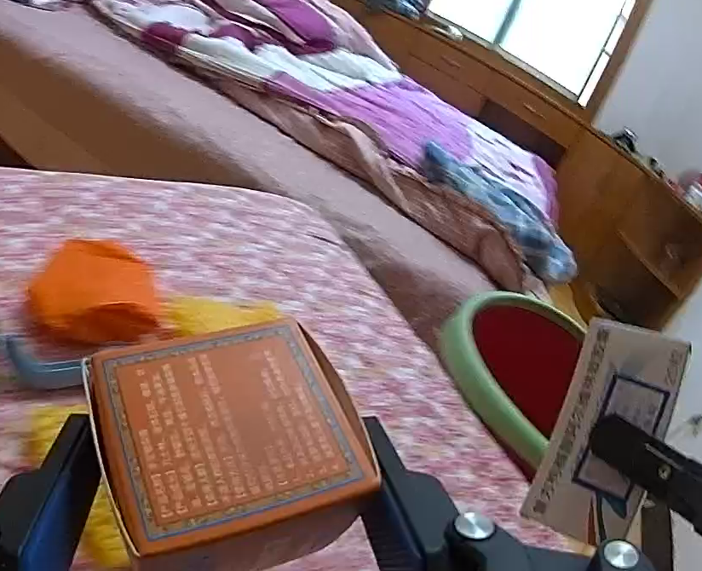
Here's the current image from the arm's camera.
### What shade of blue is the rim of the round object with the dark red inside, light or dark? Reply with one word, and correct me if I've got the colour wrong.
Green

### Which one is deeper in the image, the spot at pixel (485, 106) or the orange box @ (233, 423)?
Of the orange box @ (233, 423) and the spot at pixel (485, 106), the one sitting further away is the spot at pixel (485, 106).

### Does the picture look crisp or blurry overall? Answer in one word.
Blurry

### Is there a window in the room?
Yes, at the top right.

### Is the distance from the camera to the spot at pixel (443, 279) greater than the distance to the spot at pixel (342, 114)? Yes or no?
No.

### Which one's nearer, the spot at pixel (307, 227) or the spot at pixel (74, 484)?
Out of the spot at pixel (307, 227) and the spot at pixel (74, 484), closest to the camera is the spot at pixel (74, 484).

